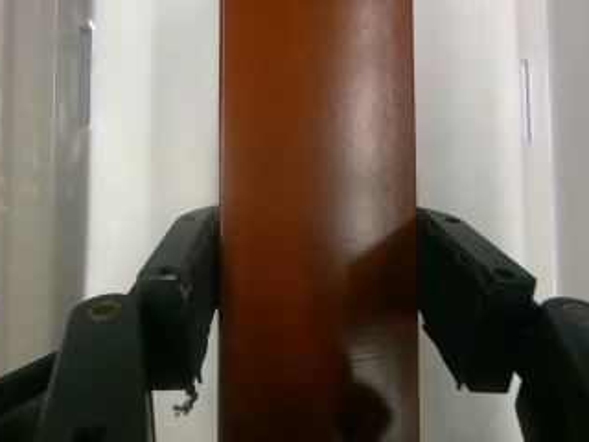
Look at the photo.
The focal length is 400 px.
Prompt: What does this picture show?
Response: A robot gripper's dark fingers are on either side of a smooth reddish-brown rectangular object, with a white surface or container behind it.

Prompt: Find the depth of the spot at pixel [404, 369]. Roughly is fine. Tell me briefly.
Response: Around 3 inches.

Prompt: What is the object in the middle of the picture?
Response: It is a long, smooth, slightly shiny reddish-brown rectangular object.

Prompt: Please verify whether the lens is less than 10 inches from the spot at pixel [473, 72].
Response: Yes.

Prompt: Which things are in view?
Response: A reddish-brown rectangular object, two dark gripper fingers and a white surface or container are in view.

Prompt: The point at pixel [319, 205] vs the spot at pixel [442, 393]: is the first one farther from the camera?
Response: No.

